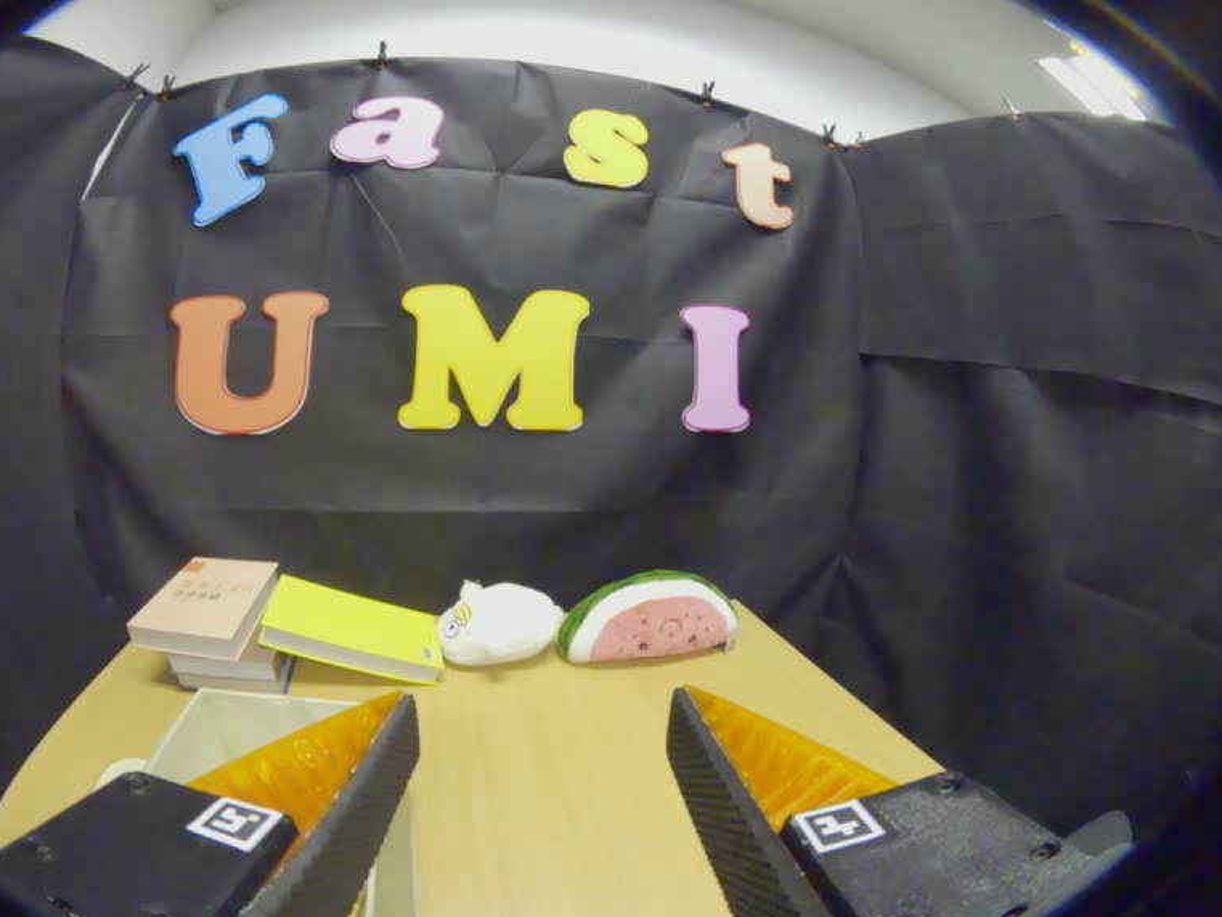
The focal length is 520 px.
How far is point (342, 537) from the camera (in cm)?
95.1
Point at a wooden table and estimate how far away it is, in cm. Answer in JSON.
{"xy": [553, 829], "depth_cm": 40.4}
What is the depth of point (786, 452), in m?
1.129
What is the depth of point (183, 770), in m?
0.298
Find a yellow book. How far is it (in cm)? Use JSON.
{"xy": [355, 628], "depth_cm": 68.0}
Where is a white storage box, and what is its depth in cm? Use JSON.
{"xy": [224, 733], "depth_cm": 38.9}
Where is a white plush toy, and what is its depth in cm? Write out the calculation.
Location: (500, 623)
Endpoints: (435, 624), (562, 624)
Size in the image = 562 - 435 = 127 px
Real size ~ 19.7 cm
Distance from the camera = focal length * real size / size in the image = 520 * 19.7 / 127 = 80.7 cm
